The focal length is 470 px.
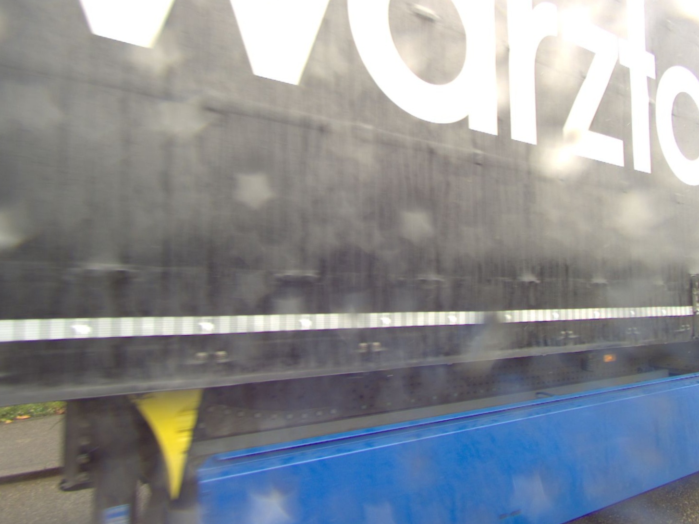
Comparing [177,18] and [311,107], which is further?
[311,107]

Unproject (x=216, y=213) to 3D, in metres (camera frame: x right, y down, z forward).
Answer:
(-0.41, -0.14, 1.46)

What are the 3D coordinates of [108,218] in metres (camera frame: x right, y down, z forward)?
(-0.66, -0.11, 1.31)

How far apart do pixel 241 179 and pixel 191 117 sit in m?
0.22

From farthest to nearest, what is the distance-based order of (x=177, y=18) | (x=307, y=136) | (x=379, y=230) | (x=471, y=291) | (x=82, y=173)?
1. (x=471, y=291)
2. (x=379, y=230)
3. (x=307, y=136)
4. (x=177, y=18)
5. (x=82, y=173)

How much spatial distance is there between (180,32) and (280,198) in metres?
0.55

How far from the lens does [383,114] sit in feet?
5.74

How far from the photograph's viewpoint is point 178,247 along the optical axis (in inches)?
56.0

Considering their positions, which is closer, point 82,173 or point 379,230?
point 82,173

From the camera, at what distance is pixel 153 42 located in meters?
1.39

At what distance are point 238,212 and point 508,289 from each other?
1236mm

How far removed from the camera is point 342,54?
1.64m

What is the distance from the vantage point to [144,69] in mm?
1408

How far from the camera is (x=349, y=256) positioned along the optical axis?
1.71 meters

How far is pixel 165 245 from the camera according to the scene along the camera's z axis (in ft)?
4.59

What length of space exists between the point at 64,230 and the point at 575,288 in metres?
2.18

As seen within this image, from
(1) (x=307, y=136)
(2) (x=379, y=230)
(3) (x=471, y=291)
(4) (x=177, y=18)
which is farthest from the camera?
(3) (x=471, y=291)

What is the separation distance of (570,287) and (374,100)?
1.36 meters

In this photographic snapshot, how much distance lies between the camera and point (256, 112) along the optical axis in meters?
1.53

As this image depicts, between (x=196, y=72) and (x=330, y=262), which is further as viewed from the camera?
(x=330, y=262)

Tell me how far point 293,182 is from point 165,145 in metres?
0.42

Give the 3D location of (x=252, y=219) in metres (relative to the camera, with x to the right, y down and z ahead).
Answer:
(-0.31, -0.13, 1.52)

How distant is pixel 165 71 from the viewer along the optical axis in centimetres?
141
